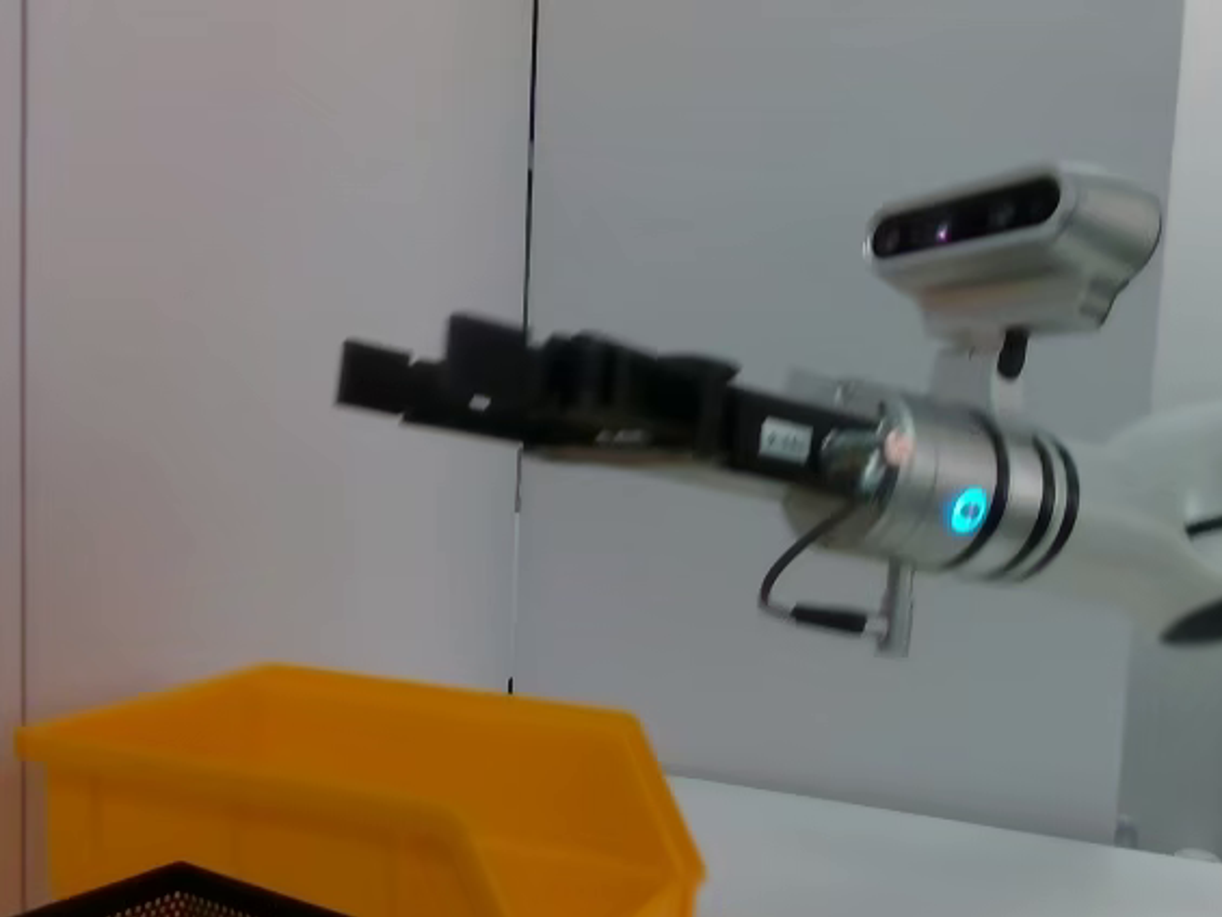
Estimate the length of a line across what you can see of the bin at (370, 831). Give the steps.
Real size ≈ 24.1 cm
Opposite edges: (45, 812), (695, 901)
Size in pixels = sqrt((695 - 45)^2 + (901 - 812)^2) = 656 px
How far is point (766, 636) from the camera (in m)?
0.854
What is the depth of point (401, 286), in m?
0.756
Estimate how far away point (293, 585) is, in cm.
68.8
